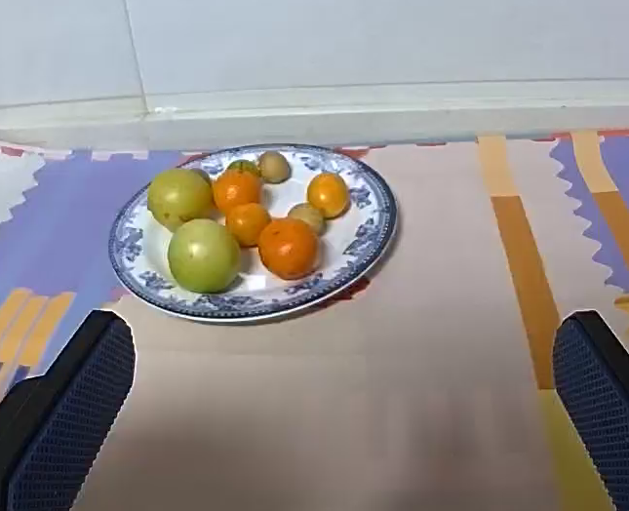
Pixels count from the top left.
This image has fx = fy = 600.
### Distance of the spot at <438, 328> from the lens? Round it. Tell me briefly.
About 37 centimeters from the camera.

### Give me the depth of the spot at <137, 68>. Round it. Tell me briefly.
Approximately 53 centimeters.

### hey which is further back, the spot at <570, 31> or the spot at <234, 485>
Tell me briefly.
I think the spot at <570, 31>.

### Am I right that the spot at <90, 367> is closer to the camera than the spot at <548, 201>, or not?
yes

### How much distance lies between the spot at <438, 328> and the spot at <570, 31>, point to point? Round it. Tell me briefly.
That's roughly 29 centimeters.

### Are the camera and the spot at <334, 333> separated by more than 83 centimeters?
no

